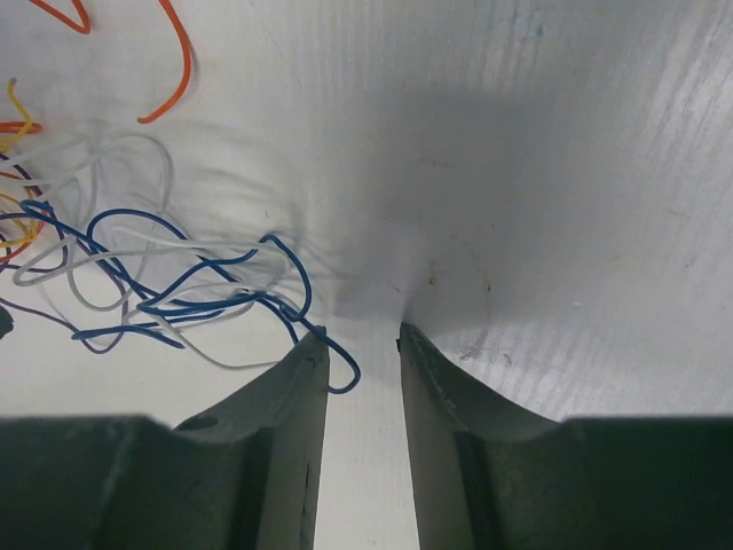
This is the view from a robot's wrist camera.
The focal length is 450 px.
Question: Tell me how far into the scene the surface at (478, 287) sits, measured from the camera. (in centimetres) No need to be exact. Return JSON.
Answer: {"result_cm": 13}

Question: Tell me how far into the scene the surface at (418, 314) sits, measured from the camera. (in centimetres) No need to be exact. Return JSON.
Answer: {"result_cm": 15}

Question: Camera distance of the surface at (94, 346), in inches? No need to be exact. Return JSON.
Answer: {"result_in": 9}

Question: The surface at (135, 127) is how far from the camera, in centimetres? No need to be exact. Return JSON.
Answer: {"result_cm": 16}

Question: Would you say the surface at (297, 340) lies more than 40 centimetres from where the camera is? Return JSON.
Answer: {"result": false}

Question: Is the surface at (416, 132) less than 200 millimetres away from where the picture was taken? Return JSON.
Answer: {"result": true}

